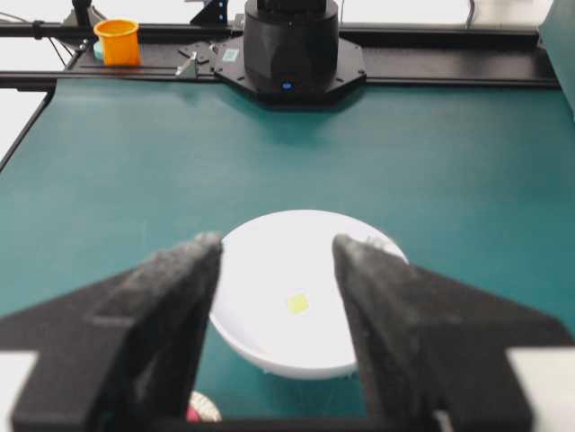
range to the orange cup at (x=118, y=40): 824 mm.
point (x=254, y=406) depth estimate: 409 mm.
straight-line distance the orange cup at (x=118, y=40) to the bowl at (x=269, y=270): 508 mm.
depth gap point (x=81, y=238) vs point (x=207, y=393): 126 mm.
